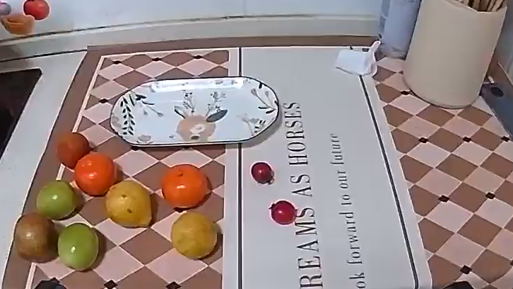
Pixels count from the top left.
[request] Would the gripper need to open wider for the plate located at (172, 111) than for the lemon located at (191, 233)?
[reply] yes
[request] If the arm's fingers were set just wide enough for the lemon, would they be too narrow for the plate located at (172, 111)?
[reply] yes
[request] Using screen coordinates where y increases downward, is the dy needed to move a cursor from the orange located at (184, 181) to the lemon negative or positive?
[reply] positive
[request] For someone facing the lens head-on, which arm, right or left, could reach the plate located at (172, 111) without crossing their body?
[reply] right
